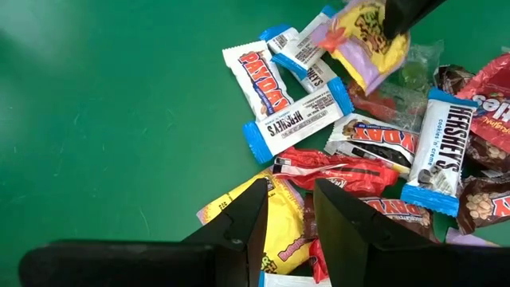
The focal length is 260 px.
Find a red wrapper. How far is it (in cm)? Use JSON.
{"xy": [362, 175], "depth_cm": 19.4}
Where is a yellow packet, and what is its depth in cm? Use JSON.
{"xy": [285, 246], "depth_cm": 18.9}
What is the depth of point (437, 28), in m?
0.246
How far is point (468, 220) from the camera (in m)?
0.185
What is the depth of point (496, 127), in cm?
19.1
